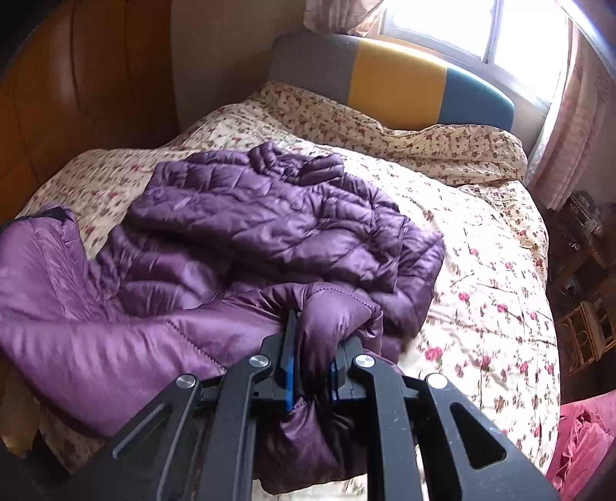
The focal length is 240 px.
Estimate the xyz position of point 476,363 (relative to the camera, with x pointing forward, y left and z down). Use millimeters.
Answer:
(232, -224, 138)

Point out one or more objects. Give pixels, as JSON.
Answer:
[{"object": "wooden wardrobe", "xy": [77, 96]}]

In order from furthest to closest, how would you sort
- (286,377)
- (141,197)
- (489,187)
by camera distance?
(489,187)
(141,197)
(286,377)

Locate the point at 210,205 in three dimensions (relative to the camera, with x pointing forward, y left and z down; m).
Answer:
(0.293, 0.130, -0.072)

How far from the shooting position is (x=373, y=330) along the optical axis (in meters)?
0.120

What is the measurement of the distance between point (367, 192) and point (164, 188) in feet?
1.115

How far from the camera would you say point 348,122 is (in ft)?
2.612

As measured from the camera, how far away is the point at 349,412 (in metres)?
0.067

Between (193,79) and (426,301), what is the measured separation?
180.9cm

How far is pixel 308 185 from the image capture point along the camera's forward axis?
382mm

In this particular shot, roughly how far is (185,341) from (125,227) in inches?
11.35

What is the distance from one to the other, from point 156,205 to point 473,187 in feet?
3.297

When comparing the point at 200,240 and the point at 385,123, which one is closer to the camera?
the point at 200,240

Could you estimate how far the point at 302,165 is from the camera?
43.2 centimetres

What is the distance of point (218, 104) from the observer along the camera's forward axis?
125.1 cm

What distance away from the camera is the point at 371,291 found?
0.841ft

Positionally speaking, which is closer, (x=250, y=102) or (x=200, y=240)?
(x=200, y=240)

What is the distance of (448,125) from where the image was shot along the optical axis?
71.2cm
